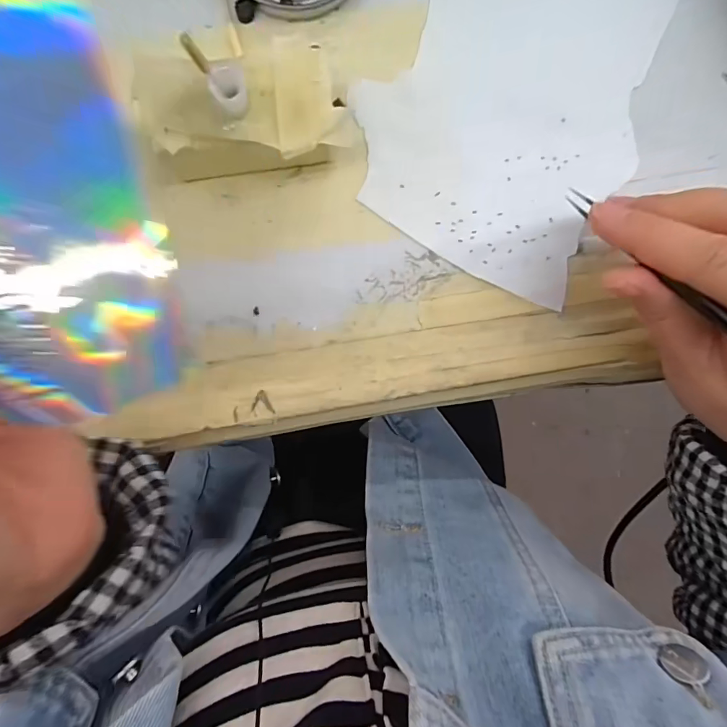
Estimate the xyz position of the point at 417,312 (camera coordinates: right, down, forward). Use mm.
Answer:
(27, -25, 219)

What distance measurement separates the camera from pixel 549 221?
0.721ft

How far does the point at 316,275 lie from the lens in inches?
8.50

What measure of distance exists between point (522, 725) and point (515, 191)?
0.230 m

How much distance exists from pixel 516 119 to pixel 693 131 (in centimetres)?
8.9

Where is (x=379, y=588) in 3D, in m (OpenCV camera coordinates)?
(0.007, 0.110, 0.209)

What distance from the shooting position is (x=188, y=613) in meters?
0.252

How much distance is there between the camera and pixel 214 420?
215 mm

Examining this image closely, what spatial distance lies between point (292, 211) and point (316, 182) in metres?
0.019

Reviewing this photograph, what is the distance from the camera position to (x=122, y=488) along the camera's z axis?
185mm

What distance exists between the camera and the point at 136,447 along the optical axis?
19.8 centimetres

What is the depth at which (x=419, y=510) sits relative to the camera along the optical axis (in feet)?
0.872

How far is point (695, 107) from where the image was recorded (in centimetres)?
22.2

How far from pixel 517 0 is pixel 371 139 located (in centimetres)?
9.8

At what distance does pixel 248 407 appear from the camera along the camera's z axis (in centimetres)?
21.6

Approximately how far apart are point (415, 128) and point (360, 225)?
5.4 centimetres

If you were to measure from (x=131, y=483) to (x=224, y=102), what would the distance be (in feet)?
0.537

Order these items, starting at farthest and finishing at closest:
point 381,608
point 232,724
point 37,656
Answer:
point 381,608 > point 232,724 > point 37,656

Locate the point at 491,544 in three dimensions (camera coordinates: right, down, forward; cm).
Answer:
(6.8, 9.8, 23.4)

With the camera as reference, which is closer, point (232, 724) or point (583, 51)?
point (232, 724)

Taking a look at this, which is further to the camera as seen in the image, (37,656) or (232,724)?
(232,724)

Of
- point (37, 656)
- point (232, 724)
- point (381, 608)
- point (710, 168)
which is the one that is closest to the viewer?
point (37, 656)
